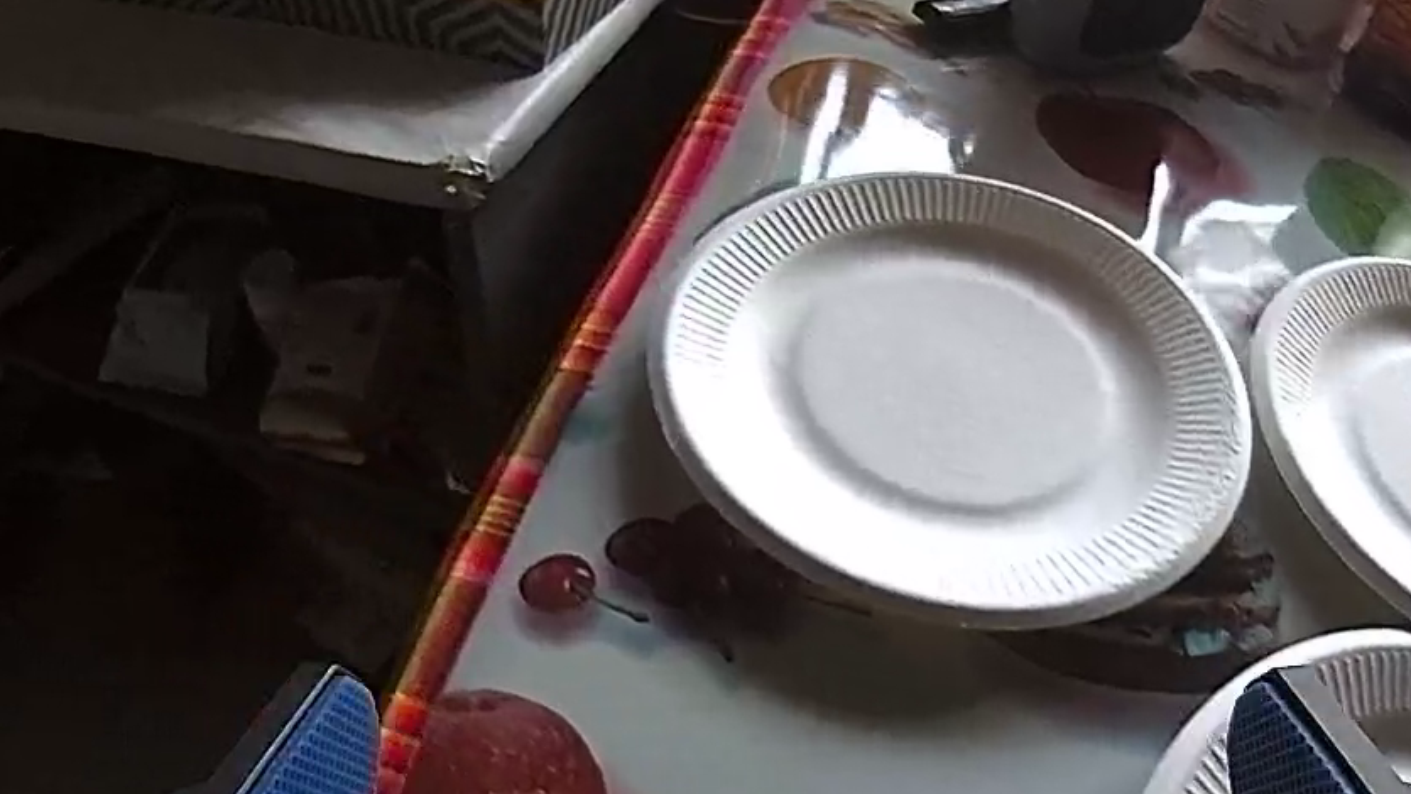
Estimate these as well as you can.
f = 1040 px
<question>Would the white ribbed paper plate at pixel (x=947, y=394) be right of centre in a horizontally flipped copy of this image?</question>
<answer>no</answer>
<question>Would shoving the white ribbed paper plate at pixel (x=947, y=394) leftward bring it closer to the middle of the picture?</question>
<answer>yes</answer>
